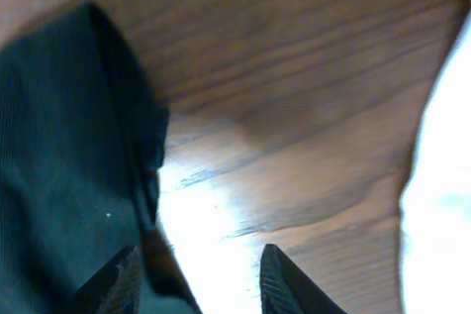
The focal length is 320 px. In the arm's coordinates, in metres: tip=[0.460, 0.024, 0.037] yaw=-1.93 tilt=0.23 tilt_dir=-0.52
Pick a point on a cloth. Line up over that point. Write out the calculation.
Cloth: at (26, 141)
Where the gripper would land: (196, 211)
Gap right in the picture ≈ -0.066 m
Gap up in the picture ≈ 0.033 m
Picture right, in the arm's axes = (cos(yaw), sin(yaw)) = (cos(-1.93), sin(-1.93)) = (-0.352, -0.936)
Picture up, in the arm's axes = (-sin(yaw), cos(yaw)) = (0.936, -0.352)
Move = gap right × picture right + gap up × picture up = -0.066 × (-0.352, -0.936) + 0.033 × (0.936, -0.352) = (0.054, 0.050) m
Target = tip + move = (0.460, 0.024) + (0.054, 0.050) = (0.514, 0.074) m
Distance to move = √(0.054² + 0.050²) = 0.074 m
Lined up before the move (within 0.02 m)? 0.074 ≥ 0.02, so no
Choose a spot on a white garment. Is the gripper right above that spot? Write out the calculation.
White garment: at (461, 194)
Where the gripper would land: (196, 211)
Gap right in the picture ≈ 0.109 m
Gap up in the picture ≈ 0.011 m
Picture right, in the arm's axes = (cos(yaw), sin(yaw)) = (cos(-1.93), sin(-1.93)) = (-0.352, -0.936)
Picture up, in the arm's axes = (-sin(yaw), cos(yaw)) = (0.936, -0.352)
Move = gap right × picture right + gap up × picture up = 0.109 × (-0.352, -0.936) + 0.011 × (0.936, -0.352) = (-0.028, -0.106) m
Target = tip + move = (0.460, 0.024) + (-0.028, -0.106) = (0.432, -0.082) m
Distance to move = √((-0.028)² + (-0.106)²) = 0.110 m
Lined up (within 0.02 m)? 0.110 ≥ 0.02, so no
